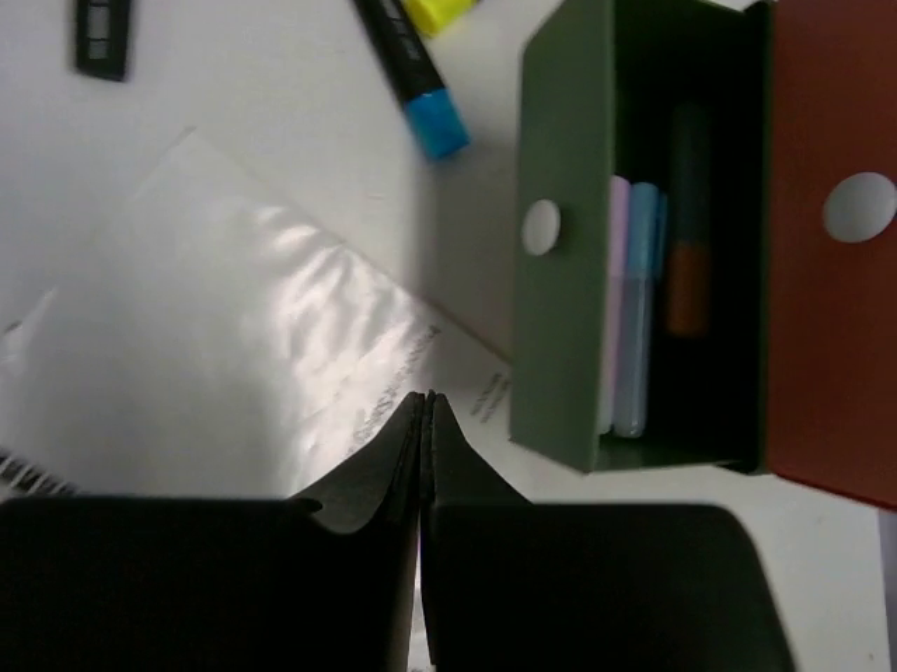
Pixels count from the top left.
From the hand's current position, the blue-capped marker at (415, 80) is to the left.
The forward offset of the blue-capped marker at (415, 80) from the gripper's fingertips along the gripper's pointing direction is 22 cm.
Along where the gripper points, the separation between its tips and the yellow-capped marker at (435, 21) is 25 cm.
